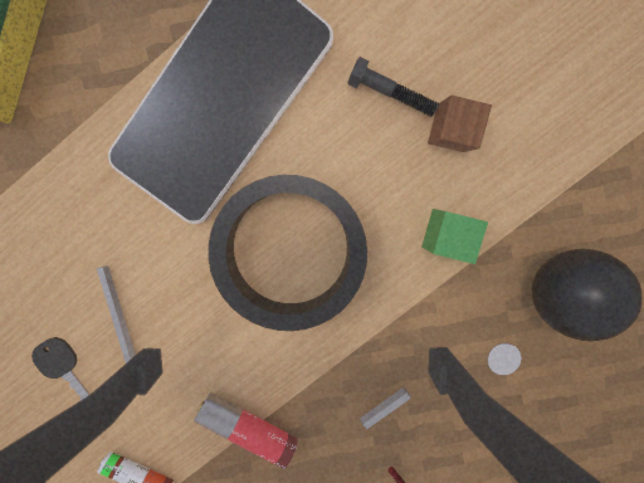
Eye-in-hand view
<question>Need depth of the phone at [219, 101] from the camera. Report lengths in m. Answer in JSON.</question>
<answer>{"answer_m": 0.239}</answer>
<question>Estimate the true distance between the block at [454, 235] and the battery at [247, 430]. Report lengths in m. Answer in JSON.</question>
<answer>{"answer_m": 0.185}</answer>
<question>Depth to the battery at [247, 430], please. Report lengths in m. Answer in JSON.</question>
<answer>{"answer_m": 0.259}</answer>
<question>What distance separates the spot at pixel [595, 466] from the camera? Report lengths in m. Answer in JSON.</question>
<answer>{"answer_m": 0.290}</answer>
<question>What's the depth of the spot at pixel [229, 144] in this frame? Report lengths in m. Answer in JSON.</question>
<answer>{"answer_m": 0.242}</answer>
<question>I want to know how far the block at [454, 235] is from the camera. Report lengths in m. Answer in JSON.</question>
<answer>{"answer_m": 0.234}</answer>
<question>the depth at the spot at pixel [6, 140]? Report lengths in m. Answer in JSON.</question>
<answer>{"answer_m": 0.249}</answer>
